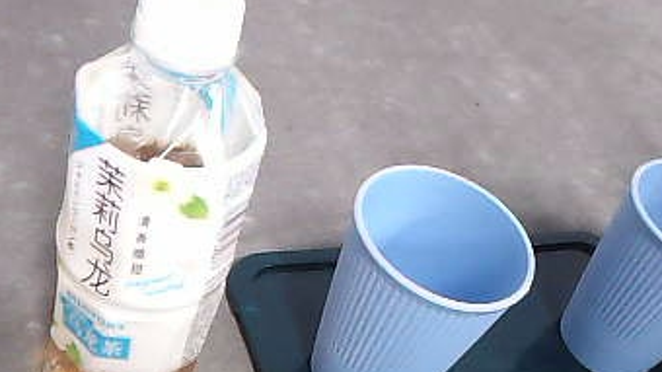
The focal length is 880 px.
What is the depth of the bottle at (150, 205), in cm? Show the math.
Real span ~ 5.8 cm
Edges: (64, 194), (242, 218)
Span in pixels = sqrt((242 - 64)**2 + (218 - 194)**2) = 180 px
Depth = focal length * real span / span in pixels = 880 * 5.8 / 180 = 28.4 cm
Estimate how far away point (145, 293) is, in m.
0.303
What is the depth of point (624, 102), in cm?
71.2
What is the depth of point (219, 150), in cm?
27.3
